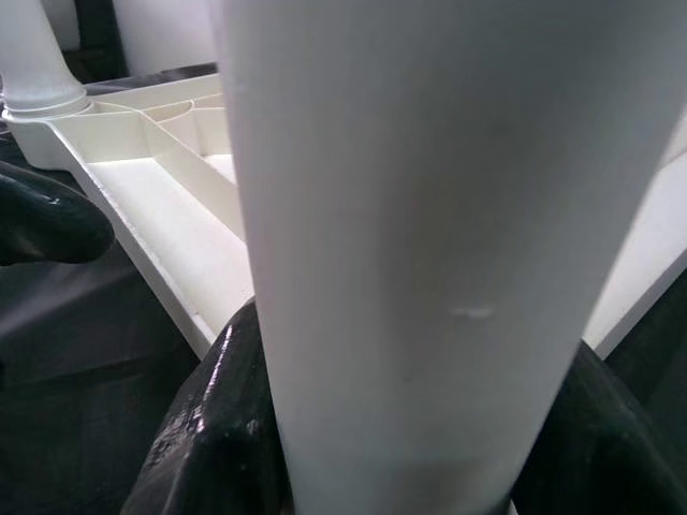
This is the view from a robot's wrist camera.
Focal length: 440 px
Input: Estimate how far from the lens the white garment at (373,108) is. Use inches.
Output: not in the image
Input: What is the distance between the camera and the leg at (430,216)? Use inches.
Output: 2 inches
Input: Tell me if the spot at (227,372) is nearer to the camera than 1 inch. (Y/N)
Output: N
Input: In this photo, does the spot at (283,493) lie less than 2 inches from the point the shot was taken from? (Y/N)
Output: N
